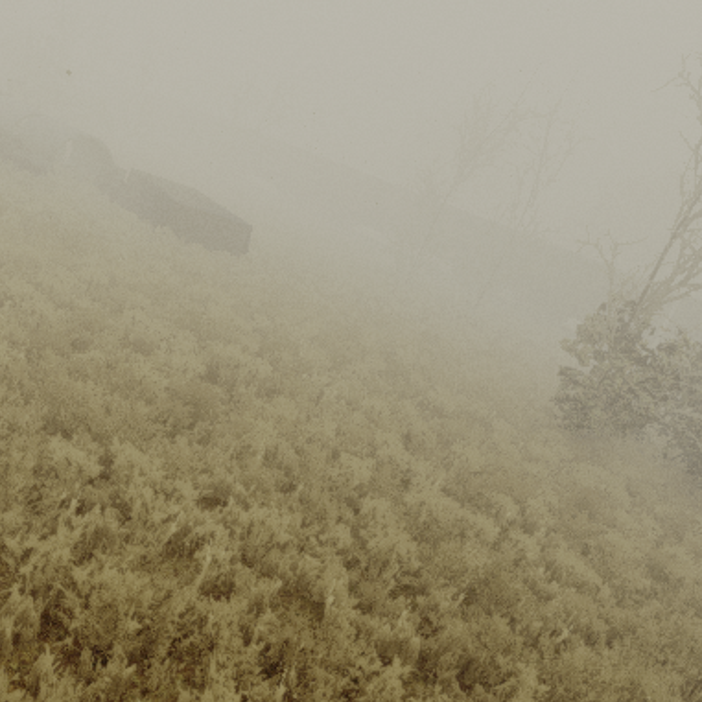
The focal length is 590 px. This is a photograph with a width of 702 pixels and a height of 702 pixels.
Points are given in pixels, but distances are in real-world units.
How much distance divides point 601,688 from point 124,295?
9382 millimetres

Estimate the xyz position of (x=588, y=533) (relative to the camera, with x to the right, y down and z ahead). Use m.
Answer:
(3.66, 2.79, 9.44)

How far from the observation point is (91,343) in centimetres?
912

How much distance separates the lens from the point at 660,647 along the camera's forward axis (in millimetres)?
6940

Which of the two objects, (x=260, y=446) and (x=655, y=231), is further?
(x=655, y=231)

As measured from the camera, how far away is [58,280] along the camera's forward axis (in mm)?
9974

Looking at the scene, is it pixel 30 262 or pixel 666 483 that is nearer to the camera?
pixel 30 262

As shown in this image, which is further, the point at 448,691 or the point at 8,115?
the point at 8,115

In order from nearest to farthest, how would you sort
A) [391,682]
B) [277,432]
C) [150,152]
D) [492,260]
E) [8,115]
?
[391,682], [277,432], [8,115], [492,260], [150,152]

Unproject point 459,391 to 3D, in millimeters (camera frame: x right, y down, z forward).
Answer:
(2745, 985, 15218)

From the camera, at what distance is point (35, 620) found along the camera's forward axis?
168 inches

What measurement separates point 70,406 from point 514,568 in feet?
20.1

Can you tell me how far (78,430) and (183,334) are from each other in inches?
173

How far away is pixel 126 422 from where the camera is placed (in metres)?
6.92

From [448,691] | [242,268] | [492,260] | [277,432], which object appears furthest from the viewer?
[492,260]

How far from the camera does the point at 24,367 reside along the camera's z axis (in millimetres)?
7008

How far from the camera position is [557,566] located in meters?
8.38

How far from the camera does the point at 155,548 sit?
563cm

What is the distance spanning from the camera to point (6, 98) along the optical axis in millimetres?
25283
